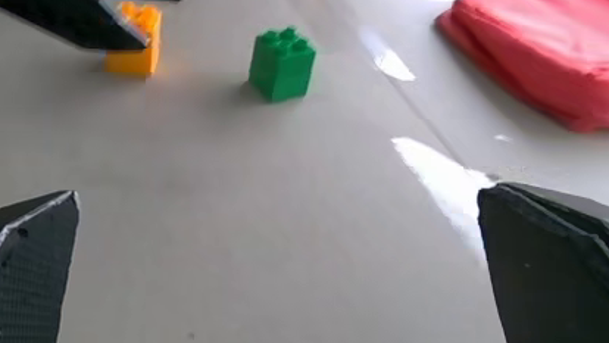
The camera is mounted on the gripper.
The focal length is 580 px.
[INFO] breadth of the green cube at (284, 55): 40 mm
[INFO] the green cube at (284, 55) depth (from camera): 383 mm
